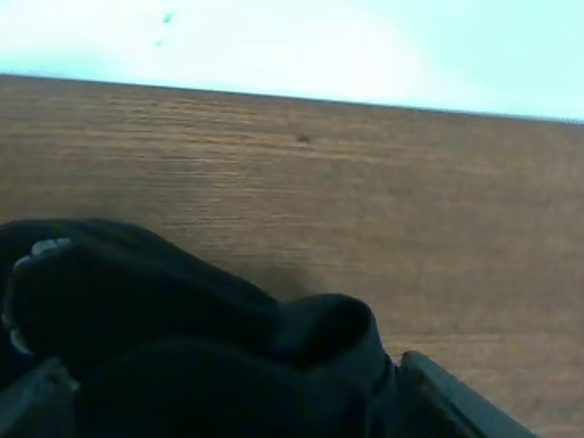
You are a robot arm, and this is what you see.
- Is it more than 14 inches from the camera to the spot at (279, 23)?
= No
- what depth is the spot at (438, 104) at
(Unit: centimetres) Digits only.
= 20.6
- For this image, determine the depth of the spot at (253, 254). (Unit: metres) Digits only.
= 0.166
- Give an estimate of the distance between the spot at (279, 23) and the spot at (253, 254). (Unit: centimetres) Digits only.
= 7.5
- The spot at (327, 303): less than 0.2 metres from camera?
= Yes
